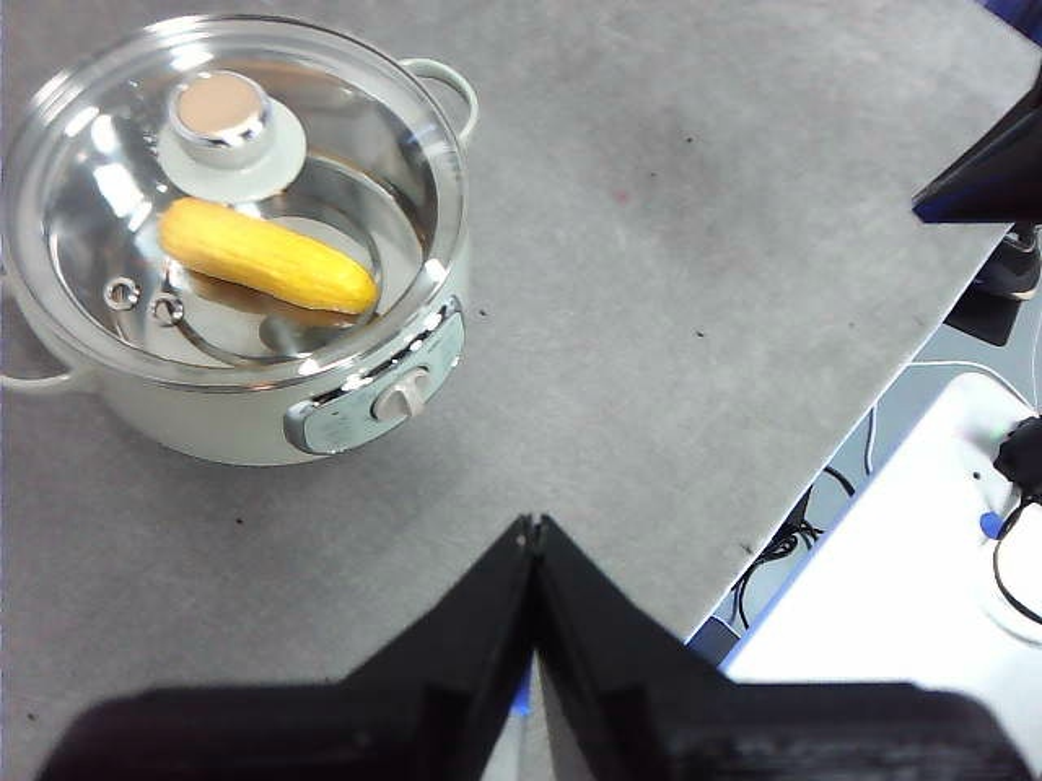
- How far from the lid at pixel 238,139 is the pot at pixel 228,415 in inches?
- 5.4in
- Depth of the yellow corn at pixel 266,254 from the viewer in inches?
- 17.1in
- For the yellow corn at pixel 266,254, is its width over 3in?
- no
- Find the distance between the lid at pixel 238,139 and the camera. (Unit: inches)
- 13.6in
